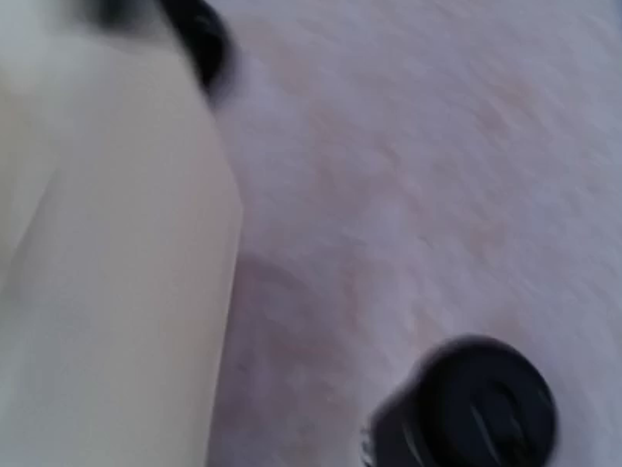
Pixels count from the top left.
further back: point 349,300 or point 525,191: point 525,191
depth order point 411,92 vs point 362,303 - farther: point 411,92
point 298,64 distance to camera: 61.1cm
point 461,115 distance from lens: 64.4cm
point 402,292 depth estimate: 55.3cm
